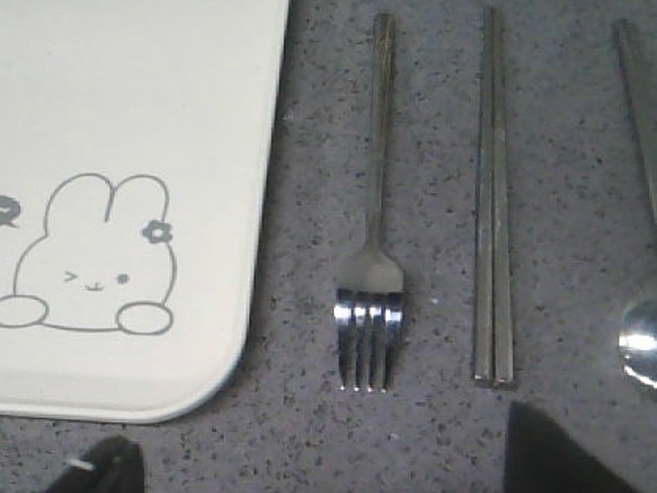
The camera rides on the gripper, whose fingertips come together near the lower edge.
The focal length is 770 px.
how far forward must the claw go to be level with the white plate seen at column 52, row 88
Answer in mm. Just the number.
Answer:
245
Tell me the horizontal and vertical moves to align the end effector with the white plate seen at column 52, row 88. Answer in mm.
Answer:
left: 118, then up: 28
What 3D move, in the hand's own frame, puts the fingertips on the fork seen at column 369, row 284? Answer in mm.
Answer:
right: 16, then down: 32, then forward: 167
